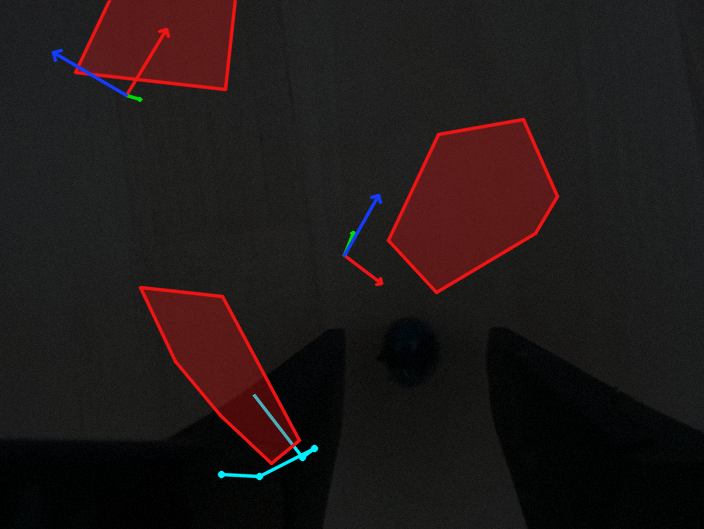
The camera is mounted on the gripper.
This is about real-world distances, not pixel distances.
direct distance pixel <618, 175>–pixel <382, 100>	0.062 meters
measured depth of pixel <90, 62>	0.127 meters
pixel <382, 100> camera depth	0.121 meters
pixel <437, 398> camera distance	0.117 meters
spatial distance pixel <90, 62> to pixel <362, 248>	0.088 meters
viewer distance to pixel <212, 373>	0.121 meters
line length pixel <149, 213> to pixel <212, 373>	0.045 meters
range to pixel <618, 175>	0.116 meters
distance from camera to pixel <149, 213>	0.124 meters
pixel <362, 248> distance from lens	0.120 meters
